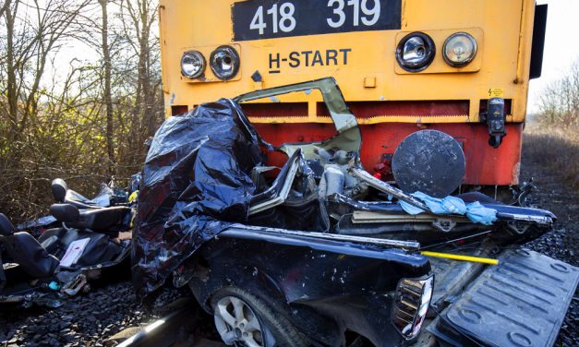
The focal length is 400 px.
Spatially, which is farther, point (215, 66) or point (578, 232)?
point (578, 232)

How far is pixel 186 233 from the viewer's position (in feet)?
8.24

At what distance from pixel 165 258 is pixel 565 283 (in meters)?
2.73

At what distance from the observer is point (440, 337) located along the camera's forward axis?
2.01 m

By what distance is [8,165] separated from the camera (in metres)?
5.64

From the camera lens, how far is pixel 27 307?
10.3 ft

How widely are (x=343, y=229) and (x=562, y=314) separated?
1.39 meters

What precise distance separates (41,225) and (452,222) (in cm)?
407

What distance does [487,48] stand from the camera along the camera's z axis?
10.4ft

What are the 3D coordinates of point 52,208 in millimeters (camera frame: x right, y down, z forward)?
(-2049, 299, 3494)

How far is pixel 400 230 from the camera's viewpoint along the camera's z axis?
2775 millimetres

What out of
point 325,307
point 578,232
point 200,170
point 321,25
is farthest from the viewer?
point 578,232

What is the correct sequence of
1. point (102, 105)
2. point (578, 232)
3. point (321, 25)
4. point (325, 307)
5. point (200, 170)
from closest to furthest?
point (325, 307)
point (200, 170)
point (321, 25)
point (578, 232)
point (102, 105)

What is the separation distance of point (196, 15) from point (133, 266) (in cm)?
250

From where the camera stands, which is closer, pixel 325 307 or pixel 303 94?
pixel 325 307

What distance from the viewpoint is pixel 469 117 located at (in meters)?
3.27

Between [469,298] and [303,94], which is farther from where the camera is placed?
[303,94]

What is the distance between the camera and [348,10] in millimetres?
3447

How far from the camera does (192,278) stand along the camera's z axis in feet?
8.98

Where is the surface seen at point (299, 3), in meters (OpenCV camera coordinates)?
(0.09, -1.50, 3.57)

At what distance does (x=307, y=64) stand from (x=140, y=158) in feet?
19.5

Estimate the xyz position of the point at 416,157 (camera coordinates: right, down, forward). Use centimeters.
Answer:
(98, -12, 313)

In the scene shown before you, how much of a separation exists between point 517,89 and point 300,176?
1.83 m
